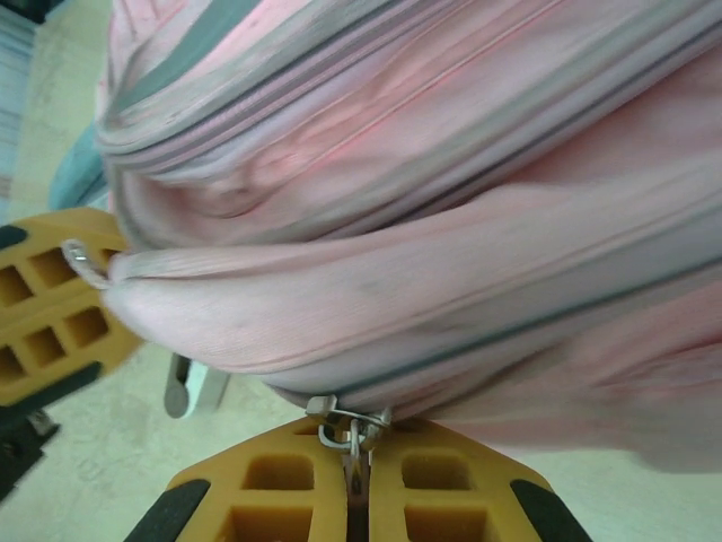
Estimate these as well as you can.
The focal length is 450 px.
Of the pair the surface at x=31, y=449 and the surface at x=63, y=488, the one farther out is the surface at x=63, y=488.
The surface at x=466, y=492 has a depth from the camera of 0.061 meters.
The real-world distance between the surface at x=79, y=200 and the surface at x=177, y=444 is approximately 0.283 meters.
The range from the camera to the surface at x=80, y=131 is 0.542 meters.
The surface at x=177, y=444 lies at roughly 0.353 meters from the camera.
